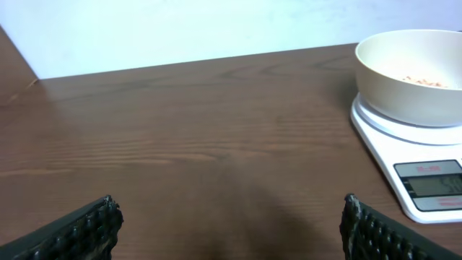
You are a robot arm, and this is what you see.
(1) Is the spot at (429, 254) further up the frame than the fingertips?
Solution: no
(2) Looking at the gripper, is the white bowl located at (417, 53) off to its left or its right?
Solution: right
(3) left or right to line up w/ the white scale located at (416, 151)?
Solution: right
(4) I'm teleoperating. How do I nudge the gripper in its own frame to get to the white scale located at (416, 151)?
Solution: 21.1 cm to the right / 6.7 cm down / 15.8 cm forward
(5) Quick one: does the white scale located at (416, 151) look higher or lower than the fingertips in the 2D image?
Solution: higher
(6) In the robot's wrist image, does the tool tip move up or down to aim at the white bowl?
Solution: up
